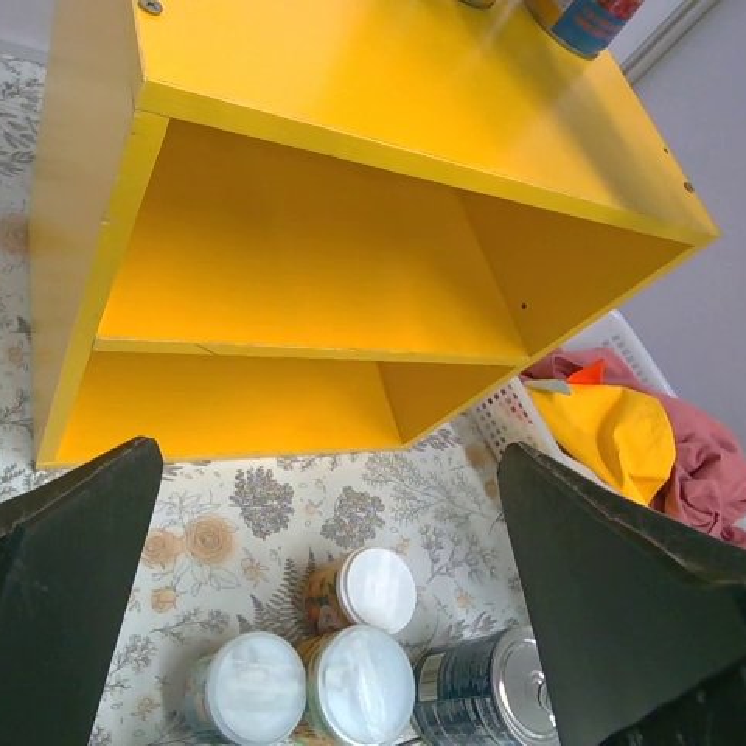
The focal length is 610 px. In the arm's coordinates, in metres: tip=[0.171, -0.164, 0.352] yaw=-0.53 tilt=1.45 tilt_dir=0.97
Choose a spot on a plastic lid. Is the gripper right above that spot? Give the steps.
Plastic lid: at (257, 676)
Spot straight below the gripper: (85, 642)
Error right in the picture ~ 0.098 m
Error up in the picture ~ -0.021 m
Picture right, in the arm's axes = (cos(yaw), sin(yaw)) = (cos(-0.53), sin(-0.53)) = (0.863, -0.506)
Picture up, in the arm's axes = (-sin(yaw), cos(yaw)) = (0.506, 0.863)
Move = error right * picture right + error up * picture up = 0.098 * (0.863, -0.506) + (-0.021) * (0.506, 0.863) = (0.074, -0.068) m
Goal = tip + move = (0.171, -0.164) + (0.074, -0.068) = (0.245, -0.232) m
Length of the move = sqrt(0.074**2 + (-0.068)**2) = 0.100 m
Lined up (within 0.02 m)? 0.100 >= 0.02, so no
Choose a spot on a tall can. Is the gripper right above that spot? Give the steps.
Tall can: at (481, 687)
Spot straight below the gripper: (85, 642)
Error right in the picture ~ 0.258 m
Error up in the picture ~ -0.024 m
Picture right, in the arm's axes = (cos(yaw), sin(yaw)) = (cos(-0.53), sin(-0.53)) = (0.863, -0.506)
Picture up, in the arm's axes = (-sin(yaw), cos(yaw)) = (0.506, 0.863)
Move = error right * picture right + error up * picture up = 0.258 * (0.863, -0.506) + (-0.024) * (0.506, 0.863) = (0.211, -0.151) m
Goal = tip + move = (0.171, -0.164) + (0.211, -0.151) = (0.382, -0.315) m
Length of the move = sqrt(0.211**2 + (-0.151)**2) = 0.259 m
Lined up (within 0.02 m)? 0.259 >= 0.02, so no
